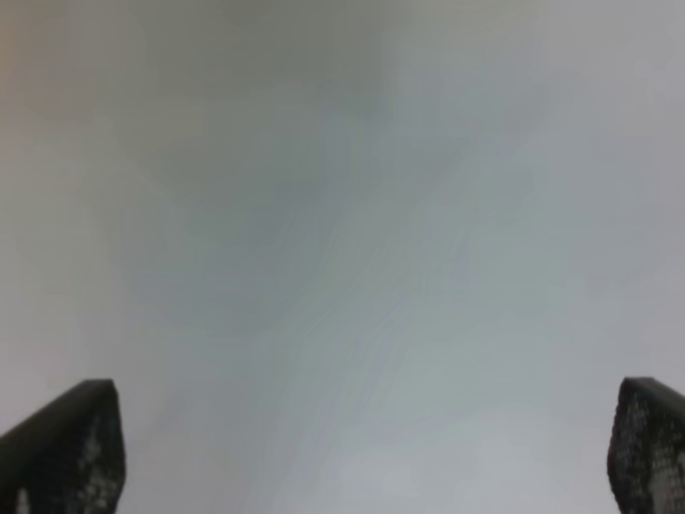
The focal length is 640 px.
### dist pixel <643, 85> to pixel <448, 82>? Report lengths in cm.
Approximately 7.3 centimeters.

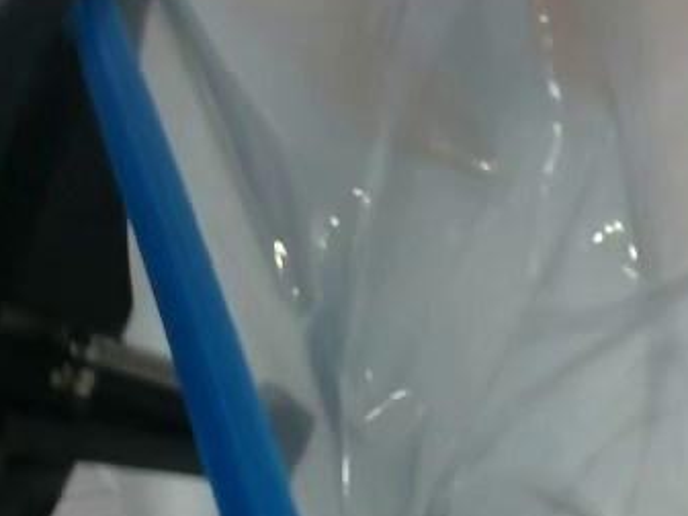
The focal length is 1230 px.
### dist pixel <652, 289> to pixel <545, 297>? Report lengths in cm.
Approximately 3.4 centimeters.

